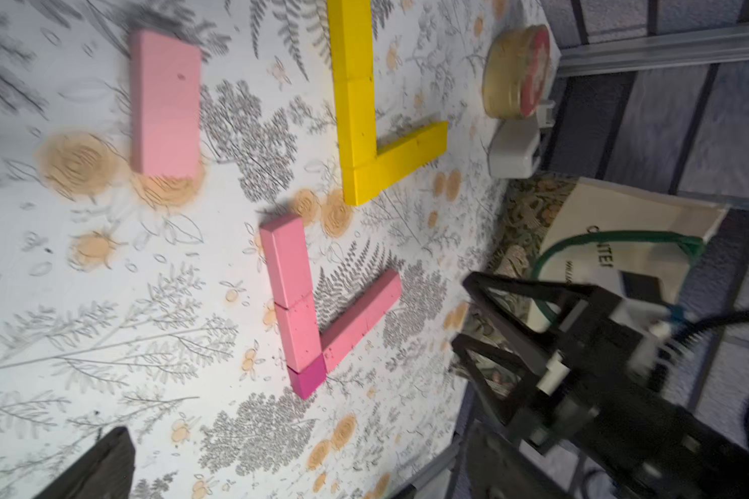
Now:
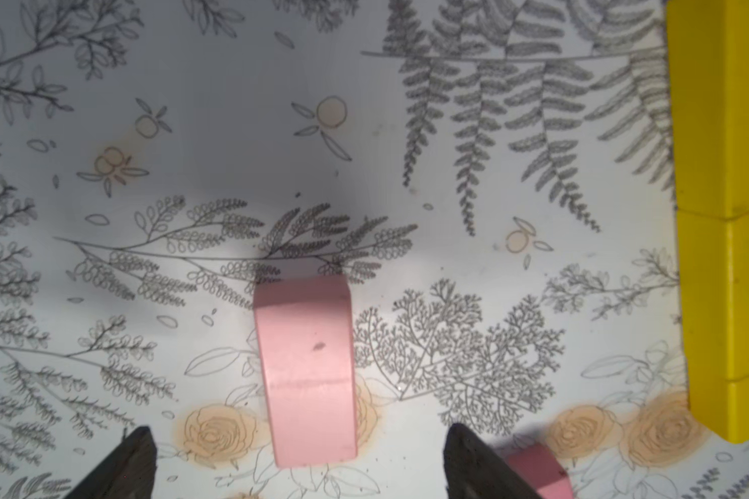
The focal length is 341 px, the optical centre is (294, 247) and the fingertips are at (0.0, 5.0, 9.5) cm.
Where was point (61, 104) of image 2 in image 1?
out of view
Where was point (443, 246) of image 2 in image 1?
[243, 58]
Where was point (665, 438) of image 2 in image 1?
[337, 218]
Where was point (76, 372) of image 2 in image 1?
out of view
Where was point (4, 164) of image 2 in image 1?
out of view
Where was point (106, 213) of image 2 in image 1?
out of view
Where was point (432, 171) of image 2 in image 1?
[239, 8]
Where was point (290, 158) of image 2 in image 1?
out of view
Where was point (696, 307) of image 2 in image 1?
[342, 132]
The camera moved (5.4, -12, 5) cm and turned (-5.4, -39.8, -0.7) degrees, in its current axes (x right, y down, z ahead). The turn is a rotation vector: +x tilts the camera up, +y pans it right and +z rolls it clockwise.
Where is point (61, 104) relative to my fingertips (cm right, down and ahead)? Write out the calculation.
Match in image 1: out of view, so can't triangulate
Estimated depth ≈ 9.2 cm
Right of the camera ≈ -6.3 cm
Down from the camera ≈ -3.6 cm
Offset = (right, down, depth) − fingertips = (-6.3, -3.6, 9.2) − (0.0, 5.0, 9.5) = (-6.3, -8.6, -0.3) cm
Would the fingertips close on that exact spot? no
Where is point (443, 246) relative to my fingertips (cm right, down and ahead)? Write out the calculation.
Match in image 1: (243, 58)
Lens distortion: small, but non-square pixels can throw off triangulation
Estimated depth ≈ 11.1 cm
Right of the camera = (x − centre x) × depth ÷ focal length = (443 − 294) × 11.1 ÷ 341 = 4.9 cm
Down from the camera = (y − centre y) × depth ÷ focal length = (246 − 247) × 11.1 ÷ 341 = 0.0 cm
Offset = (right, down, depth) − fingertips = (4.9, 0.0, 11.1) − (0.0, 5.0, 9.5) = (4.9, -5.0, 1.6) cm
Would the fingertips close on that exact spot? no
